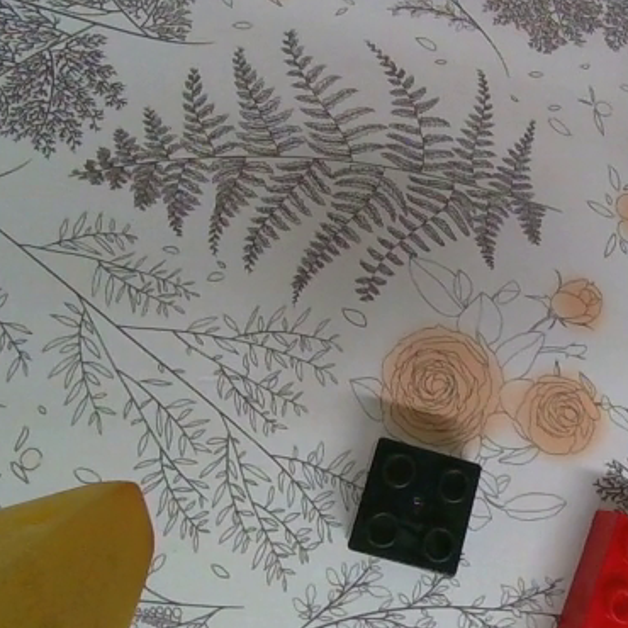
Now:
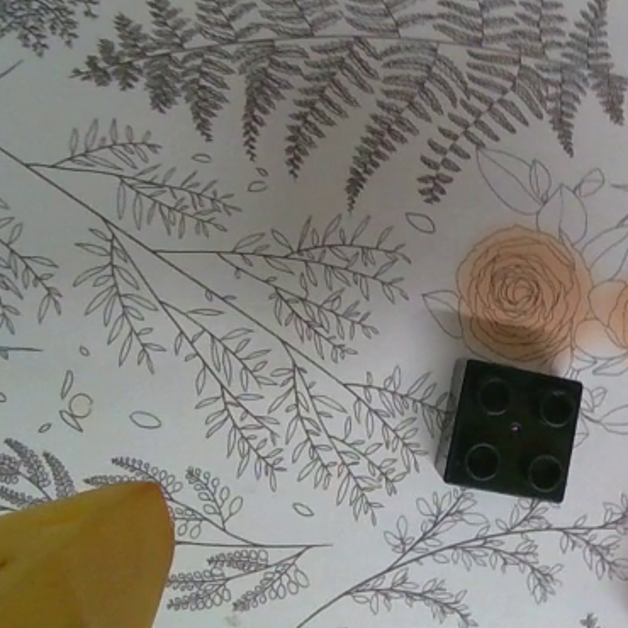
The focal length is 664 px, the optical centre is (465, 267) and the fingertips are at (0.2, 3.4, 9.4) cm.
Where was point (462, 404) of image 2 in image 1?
[370, 477]
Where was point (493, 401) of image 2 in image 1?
[397, 475]
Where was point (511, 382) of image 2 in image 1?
[415, 459]
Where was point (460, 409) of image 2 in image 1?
[369, 482]
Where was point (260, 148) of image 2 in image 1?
[222, 245]
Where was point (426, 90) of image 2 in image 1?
[370, 206]
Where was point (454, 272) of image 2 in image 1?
[380, 362]
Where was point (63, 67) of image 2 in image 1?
[65, 167]
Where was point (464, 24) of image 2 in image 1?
[407, 154]
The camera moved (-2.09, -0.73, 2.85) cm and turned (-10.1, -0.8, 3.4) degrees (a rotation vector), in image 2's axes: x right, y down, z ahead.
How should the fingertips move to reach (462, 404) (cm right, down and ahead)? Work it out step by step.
Same point in image 1: (370, 477)
Lens distortion: small
Without the rotation = (370, 477) rotated by (10.1, 0.8, -3.4) degrees = (392, 358)
Parallax in x = 392 - 462 = -70 px
Pixels from centre = 392 - 465 = -73 px
Depth = (focal length × move right - pixels from centre × move ahead) / parallax = (664 × (-2.09) - (-73) × 2.85) / (-70) = (-1387.76 - (-208.05)) / (-70) = -1179.71 / (-70) = 16.9 cm
Right of the camera = (x - centre x) × depth / focal length = (462 - 465) × 16.9 / 664 = -0.1 cm
Down from the camera = (y - centre y) × depth / focal length = (404 - 267) × 16.9 / 664 = 3.5 cm
Offset = (right, down, depth) - fingertips = (-0.1, 3.5, 16.9) - (0.2, 3.4, 9.4) = (-0.3, 0.1, 7.5) cm
Is that point where the fingertips would close? no
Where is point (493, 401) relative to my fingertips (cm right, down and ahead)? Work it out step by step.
Same point in image 1: (397, 475)
Lens distortion: small
Without the rotation = (397, 475) rotated by (10.1, 0.8, -3.4) degrees = (417, 355)
Parallax in x = 417 - 493 = -76 px
Pixels from centre = 417 - 465 = -48 px
Depth = (focal length × move right - pixels from centre × move ahead) / parallax = (664 × (-2.09) - (-48) × 2.85) / (-76) = (-1387.76 - (-136.8)) / (-76) = -1250.96 / (-76) = 16.5 cm
Right of the camera = (x - centre x) × depth / focal length = (493 - 465) × 16.5 / 664 = 0.7 cm
Down from the camera = (y - centre y) × depth / focal length = (401 - 267) × 16.5 / 664 = 3.3 cm
Offset = (right, down, depth) - fingertips = (0.7, 3.3, 16.5) - (0.2, 3.4, 9.4) = (0.5, -0.1, 7.1) cm
Is that point where the fingertips would close? no
